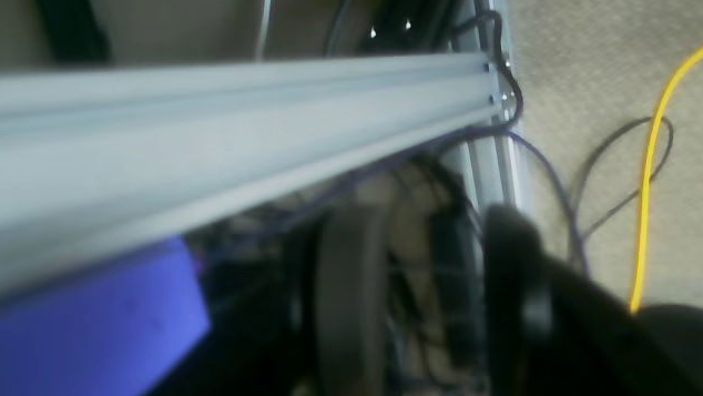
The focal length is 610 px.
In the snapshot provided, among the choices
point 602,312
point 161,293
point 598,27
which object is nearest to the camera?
point 602,312

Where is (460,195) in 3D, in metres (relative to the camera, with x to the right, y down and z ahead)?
(0.126, -0.002, 0.690)

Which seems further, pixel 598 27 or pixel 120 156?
pixel 598 27

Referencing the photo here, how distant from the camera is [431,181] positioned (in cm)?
71.2

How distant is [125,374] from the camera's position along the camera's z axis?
0.176 metres

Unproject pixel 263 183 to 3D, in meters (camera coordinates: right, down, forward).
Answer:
(-0.037, -0.005, 0.278)

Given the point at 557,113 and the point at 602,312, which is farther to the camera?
the point at 557,113

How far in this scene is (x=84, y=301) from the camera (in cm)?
17.0

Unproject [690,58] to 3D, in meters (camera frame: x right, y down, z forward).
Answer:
(0.348, -0.144, 0.606)

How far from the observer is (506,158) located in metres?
0.670

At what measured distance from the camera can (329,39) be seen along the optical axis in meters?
0.775

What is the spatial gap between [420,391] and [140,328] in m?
0.645

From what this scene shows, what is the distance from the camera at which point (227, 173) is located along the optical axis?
259mm

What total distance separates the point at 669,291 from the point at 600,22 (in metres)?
0.308

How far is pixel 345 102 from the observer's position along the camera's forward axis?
0.354 metres

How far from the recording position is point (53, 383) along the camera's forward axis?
159mm

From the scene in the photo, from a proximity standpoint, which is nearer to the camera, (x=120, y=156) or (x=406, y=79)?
(x=120, y=156)

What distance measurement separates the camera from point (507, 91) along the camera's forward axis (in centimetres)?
64.9

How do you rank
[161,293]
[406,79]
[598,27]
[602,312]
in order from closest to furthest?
[602,312]
[161,293]
[406,79]
[598,27]

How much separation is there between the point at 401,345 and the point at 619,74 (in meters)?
0.414

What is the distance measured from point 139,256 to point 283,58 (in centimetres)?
65.7

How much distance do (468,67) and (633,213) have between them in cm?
27.3

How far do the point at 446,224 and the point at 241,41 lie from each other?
36.6cm
